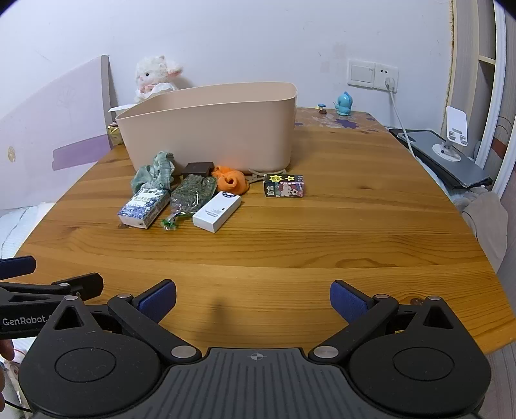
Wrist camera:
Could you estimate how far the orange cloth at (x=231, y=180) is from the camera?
Around 31.8 centimetres

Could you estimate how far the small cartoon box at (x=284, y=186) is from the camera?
Around 30.6 centimetres

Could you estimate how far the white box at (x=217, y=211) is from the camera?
Around 28.0 centimetres

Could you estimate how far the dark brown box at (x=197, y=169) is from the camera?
Around 33.0 centimetres

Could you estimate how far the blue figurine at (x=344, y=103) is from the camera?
Around 59.4 centimetres

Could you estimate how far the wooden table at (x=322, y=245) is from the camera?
Around 25.1 centimetres

